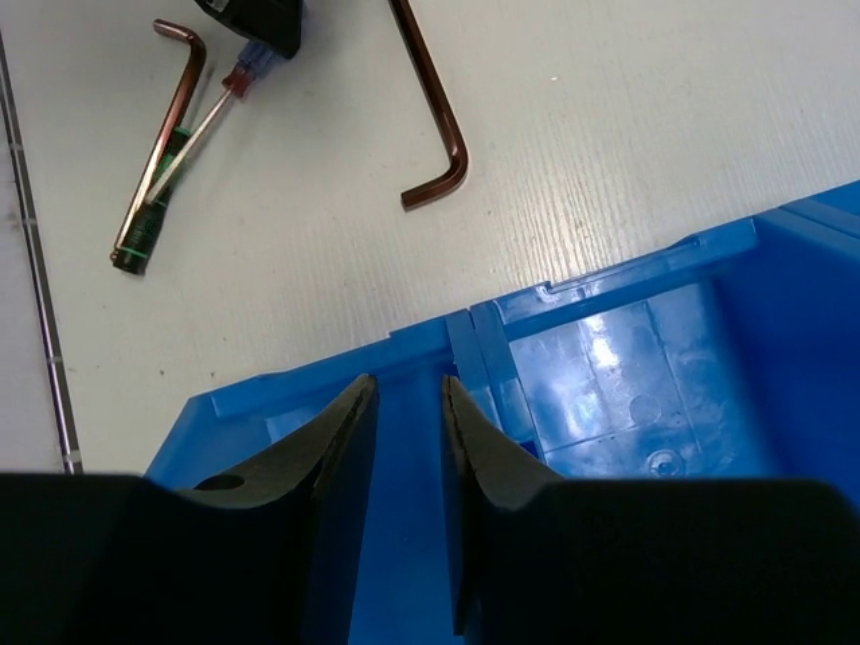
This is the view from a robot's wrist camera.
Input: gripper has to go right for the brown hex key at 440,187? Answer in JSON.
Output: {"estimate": true}
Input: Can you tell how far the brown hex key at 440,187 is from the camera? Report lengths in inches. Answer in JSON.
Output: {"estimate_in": 12.2}
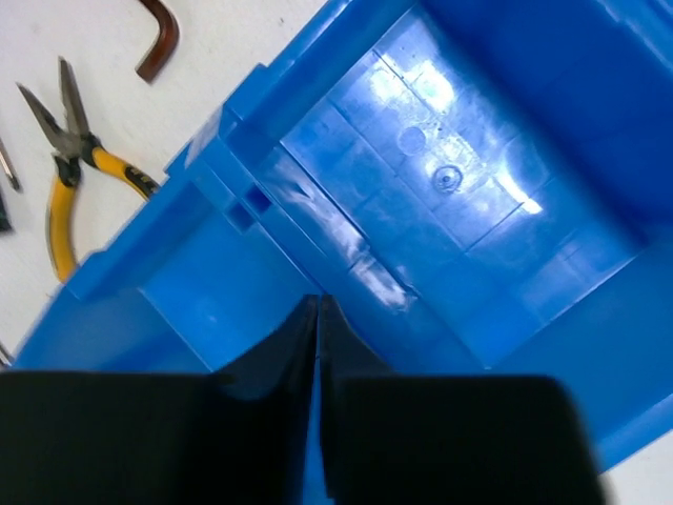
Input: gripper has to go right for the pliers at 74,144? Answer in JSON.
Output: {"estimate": false}
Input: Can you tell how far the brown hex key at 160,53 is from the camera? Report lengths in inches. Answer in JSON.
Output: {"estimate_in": 10.8}
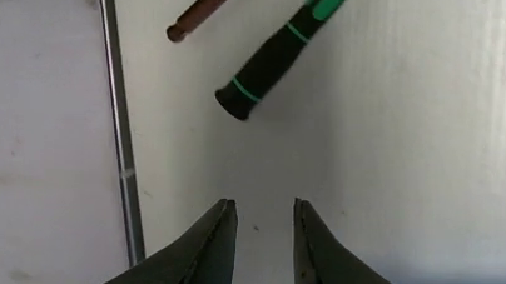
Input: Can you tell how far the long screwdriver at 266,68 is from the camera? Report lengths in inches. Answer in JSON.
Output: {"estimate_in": 9.0}
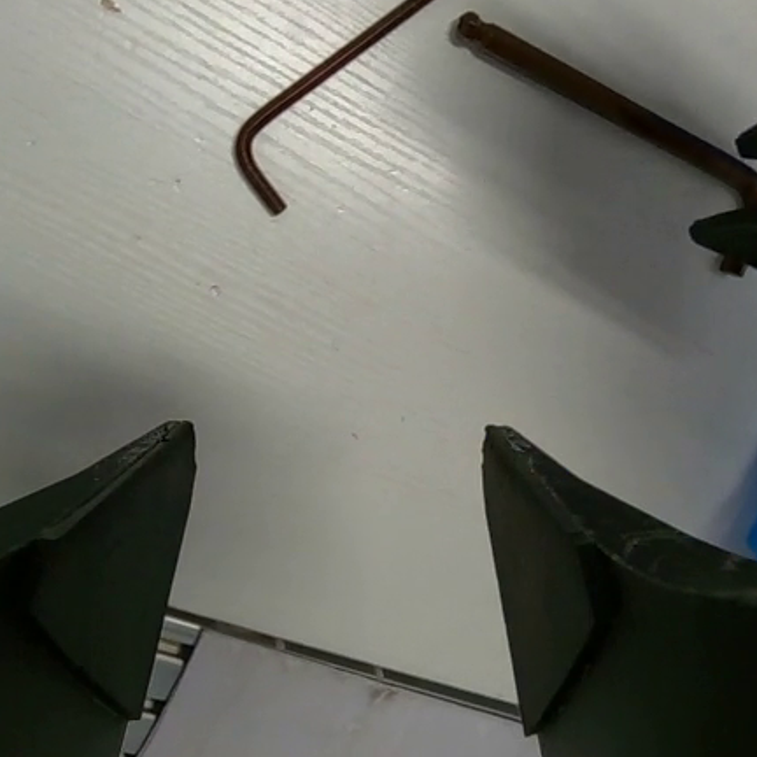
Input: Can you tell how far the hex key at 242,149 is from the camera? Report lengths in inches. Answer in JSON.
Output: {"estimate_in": 10.1}
